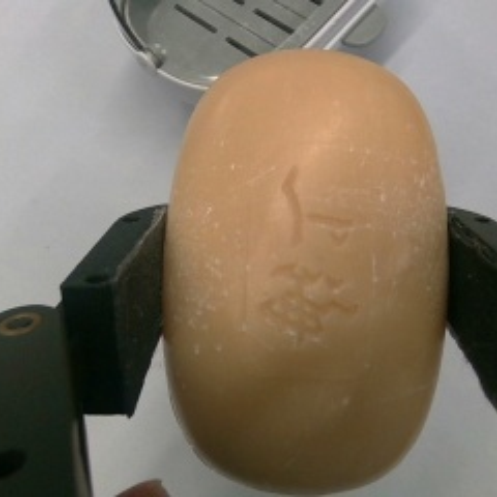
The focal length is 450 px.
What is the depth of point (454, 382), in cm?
19.4
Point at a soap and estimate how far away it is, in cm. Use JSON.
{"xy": [305, 245], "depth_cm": 7.6}
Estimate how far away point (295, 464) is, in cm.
7.8
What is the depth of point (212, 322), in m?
0.08
